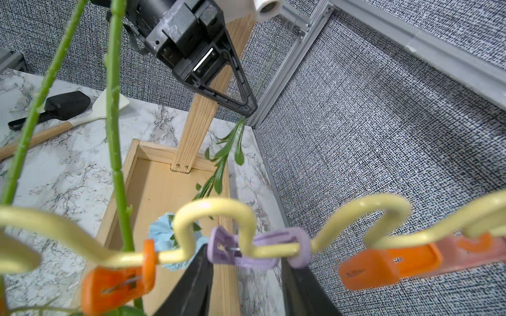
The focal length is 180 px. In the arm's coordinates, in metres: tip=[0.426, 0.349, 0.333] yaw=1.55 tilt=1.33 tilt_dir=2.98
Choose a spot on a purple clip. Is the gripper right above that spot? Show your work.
Purple clip: at (268, 263)
Where the gripper would land: (247, 254)
Offset right in the image ≈ 0.007 m
Offset up in the image ≈ -0.006 m
Image right, in the arm's axes = (cos(yaw), sin(yaw)) = (cos(1.55), sin(1.55)) = (0.021, 1.000)
Image up, in the arm's axes = (-sin(yaw), cos(yaw)) = (-1.000, 0.021)
Move = offset right · image right + offset up · image up = 0.007 · (0.021, 1.000) + (-0.006) · (-1.000, 0.021) = (0.006, 0.007) m
Goal = tip + move = (0.426, 0.349) + (0.006, 0.007) = (0.432, 0.356) m
Distance to move = √(0.006² + 0.007²) = 0.009 m
Lined up (within 0.02 m)? 0.009 < 0.02, so yes
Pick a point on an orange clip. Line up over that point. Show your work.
Orange clip: at (117, 285)
Where the gripper would land: (247, 254)
Offset right in the image ≈ -0.055 m
Offset up in the image ≈ -0.015 m
Image right, in the arm's axes = (cos(yaw), sin(yaw)) = (cos(1.55), sin(1.55)) = (0.021, 1.000)
Image up, in the arm's axes = (-sin(yaw), cos(yaw)) = (-1.000, 0.021)
Move = offset right · image right + offset up · image up = -0.055 · (0.021, 1.000) + (-0.015) · (-1.000, 0.021) = (0.014, -0.055) m
Goal = tip + move = (0.426, 0.349) + (0.014, -0.055) = (0.440, 0.294) m
Distance to move = √(0.014² + (-0.055)²) = 0.057 m
Lined up already (within 0.02 m)? 0.057 ≥ 0.02, so no
